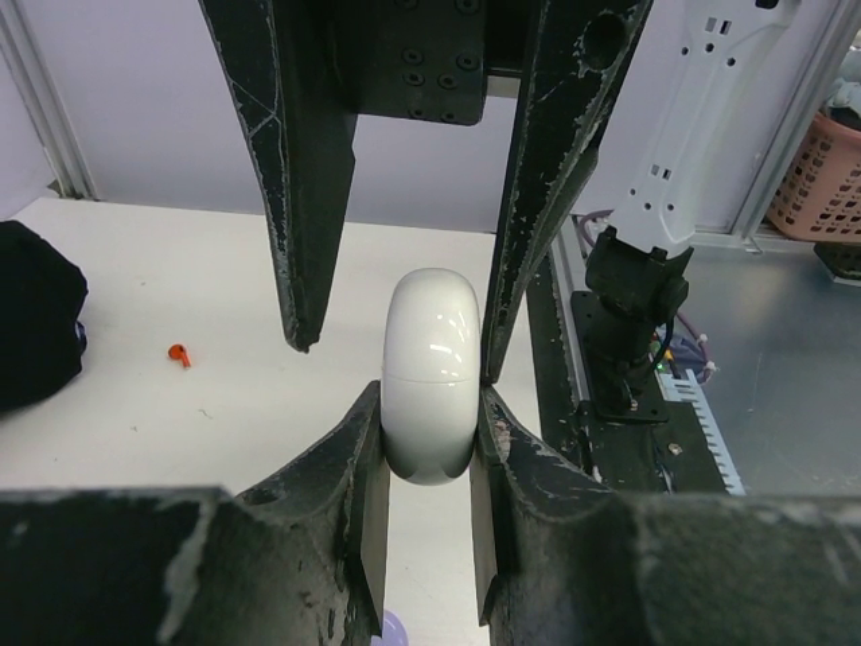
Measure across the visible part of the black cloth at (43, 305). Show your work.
Actual span: about 14.4 cm
Opposite edges: (43, 240), (43, 397)
Span in the image = 397 - 240 = 157 px
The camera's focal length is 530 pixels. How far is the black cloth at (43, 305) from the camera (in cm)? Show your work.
Distance = focal length * actual span / span in the image = 530 * 14.4 / 157 = 48.6 cm
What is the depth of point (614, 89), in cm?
10.4
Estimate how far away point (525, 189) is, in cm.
11.0
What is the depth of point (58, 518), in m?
0.033
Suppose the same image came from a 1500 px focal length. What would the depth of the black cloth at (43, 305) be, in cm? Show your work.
Distance = focal length * actual span / span in the image = 1500 * 14.4 / 157 = 137.6 cm
